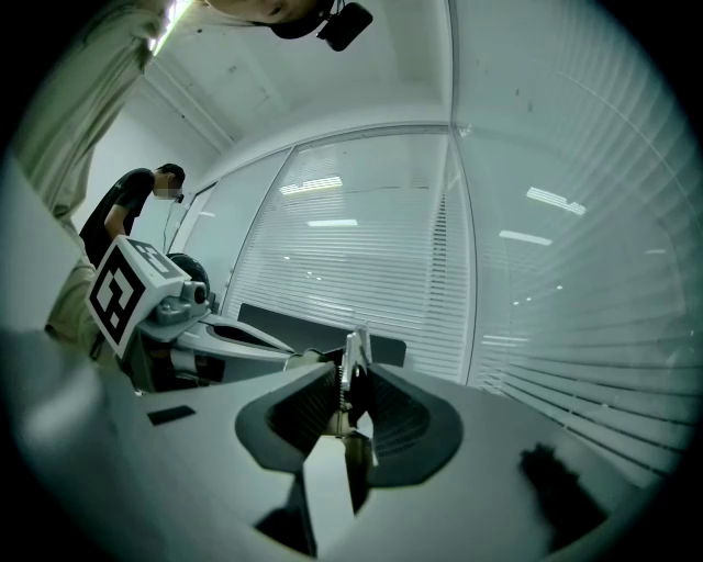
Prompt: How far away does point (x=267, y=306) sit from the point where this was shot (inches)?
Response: Roughly 28.9 inches from the viewpoint.

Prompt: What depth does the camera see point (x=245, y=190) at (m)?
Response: Roughly 1.179 metres from the viewpoint.

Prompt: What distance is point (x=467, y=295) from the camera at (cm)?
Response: Depth: 49.7 centimetres.

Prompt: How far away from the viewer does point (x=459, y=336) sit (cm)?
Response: It's roughly 47.1 centimetres from the lens.

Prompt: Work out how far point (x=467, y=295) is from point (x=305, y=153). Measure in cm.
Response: Around 138.3 centimetres.

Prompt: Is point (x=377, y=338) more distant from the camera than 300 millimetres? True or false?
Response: true

